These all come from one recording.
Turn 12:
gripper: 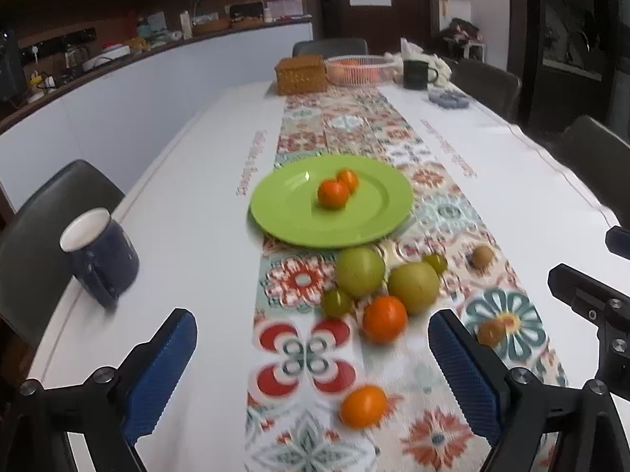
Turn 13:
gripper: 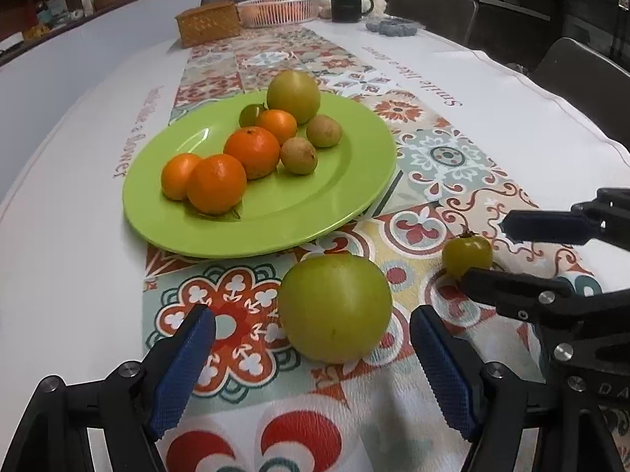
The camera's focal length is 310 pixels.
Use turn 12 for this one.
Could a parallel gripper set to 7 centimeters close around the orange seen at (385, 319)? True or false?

True.

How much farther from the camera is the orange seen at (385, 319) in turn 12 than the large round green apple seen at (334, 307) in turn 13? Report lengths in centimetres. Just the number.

12.6

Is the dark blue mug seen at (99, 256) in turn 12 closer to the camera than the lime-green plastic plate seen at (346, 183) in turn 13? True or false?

False.

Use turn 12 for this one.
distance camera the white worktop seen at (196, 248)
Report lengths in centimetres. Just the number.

38.0

